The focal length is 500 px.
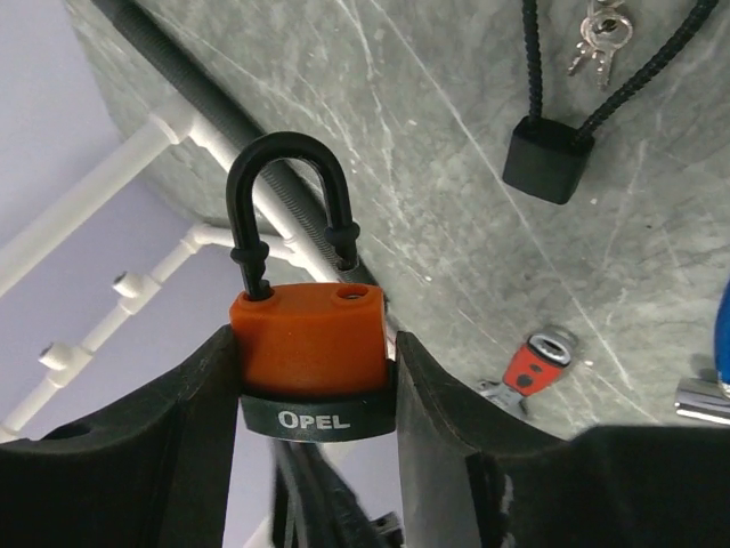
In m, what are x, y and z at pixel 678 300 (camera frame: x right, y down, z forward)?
(0.166, 0.014, 0.269)

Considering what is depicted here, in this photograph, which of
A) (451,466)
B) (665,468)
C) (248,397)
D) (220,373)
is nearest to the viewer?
(665,468)

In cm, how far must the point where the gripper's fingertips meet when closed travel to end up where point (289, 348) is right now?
2.0

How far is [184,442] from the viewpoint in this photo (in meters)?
0.081

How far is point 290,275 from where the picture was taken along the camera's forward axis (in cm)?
73.2

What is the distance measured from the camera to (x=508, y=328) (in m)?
0.418

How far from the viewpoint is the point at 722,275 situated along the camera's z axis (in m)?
0.237

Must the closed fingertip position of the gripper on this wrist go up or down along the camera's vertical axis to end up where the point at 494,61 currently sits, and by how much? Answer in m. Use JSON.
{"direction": "up", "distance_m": 0.113}

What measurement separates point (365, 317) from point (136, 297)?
28.33 inches

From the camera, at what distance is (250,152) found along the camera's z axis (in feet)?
0.404

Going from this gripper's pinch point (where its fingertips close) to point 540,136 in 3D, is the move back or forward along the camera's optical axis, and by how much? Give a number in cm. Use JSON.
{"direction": "forward", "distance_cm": 7.3}

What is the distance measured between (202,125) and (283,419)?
14.02 inches

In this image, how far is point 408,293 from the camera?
0.498m

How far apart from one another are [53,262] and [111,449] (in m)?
0.938

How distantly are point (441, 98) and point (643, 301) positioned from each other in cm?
16.1

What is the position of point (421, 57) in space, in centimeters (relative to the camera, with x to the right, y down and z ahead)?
(2.8, -10.8, 24.8)

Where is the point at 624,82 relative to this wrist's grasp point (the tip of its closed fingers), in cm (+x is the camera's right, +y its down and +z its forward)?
(11.3, -9.2, 4.5)

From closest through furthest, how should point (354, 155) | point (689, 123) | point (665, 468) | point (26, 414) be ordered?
point (665, 468), point (689, 123), point (354, 155), point (26, 414)

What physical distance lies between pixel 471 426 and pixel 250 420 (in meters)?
0.087

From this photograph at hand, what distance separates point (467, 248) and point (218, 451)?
282 mm

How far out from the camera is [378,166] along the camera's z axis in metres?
0.349

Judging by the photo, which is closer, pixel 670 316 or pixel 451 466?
pixel 451 466

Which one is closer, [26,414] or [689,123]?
[689,123]

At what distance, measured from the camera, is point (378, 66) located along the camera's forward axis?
272 mm

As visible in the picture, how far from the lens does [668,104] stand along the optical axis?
0.622 feet

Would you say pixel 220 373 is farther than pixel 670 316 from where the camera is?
No

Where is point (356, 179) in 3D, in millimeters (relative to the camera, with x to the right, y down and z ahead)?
(-7, -73, 384)
